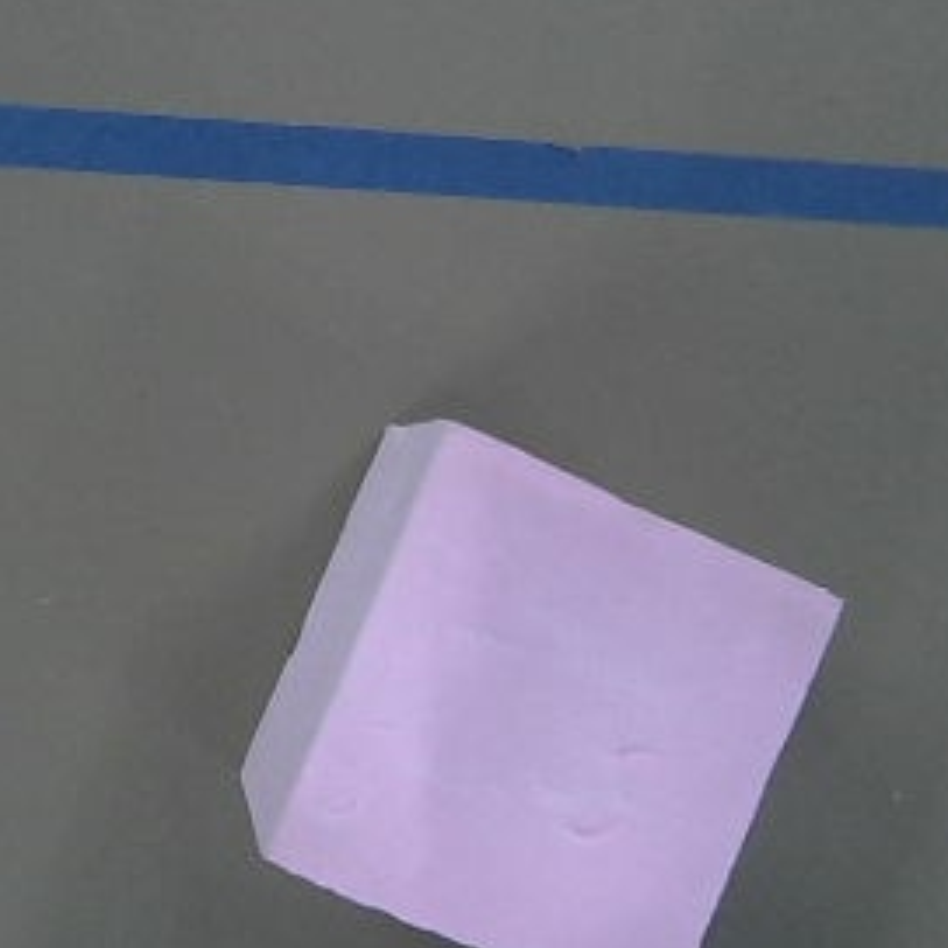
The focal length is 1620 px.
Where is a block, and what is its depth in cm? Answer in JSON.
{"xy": [543, 690], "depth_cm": 21.5}
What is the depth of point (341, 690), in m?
0.21
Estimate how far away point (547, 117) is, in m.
0.27
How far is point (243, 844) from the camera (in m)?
0.27
